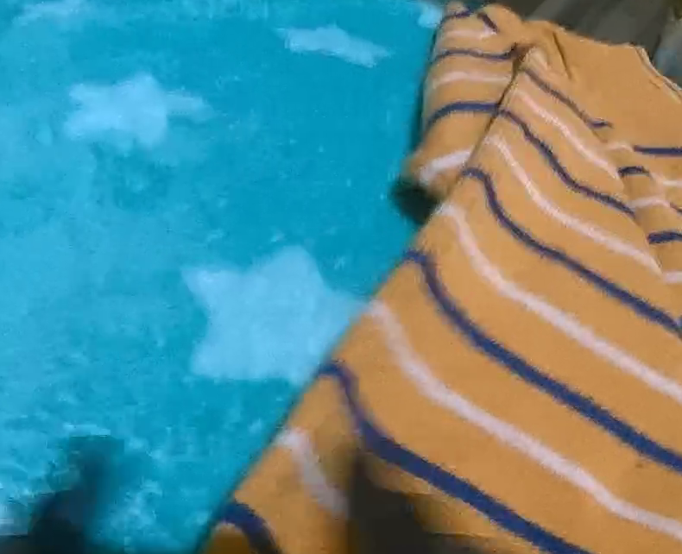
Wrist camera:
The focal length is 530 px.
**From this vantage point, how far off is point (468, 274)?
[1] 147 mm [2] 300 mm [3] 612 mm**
1

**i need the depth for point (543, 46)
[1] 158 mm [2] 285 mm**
2

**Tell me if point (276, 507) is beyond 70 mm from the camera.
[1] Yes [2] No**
1

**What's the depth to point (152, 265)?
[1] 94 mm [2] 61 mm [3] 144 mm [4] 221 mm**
3

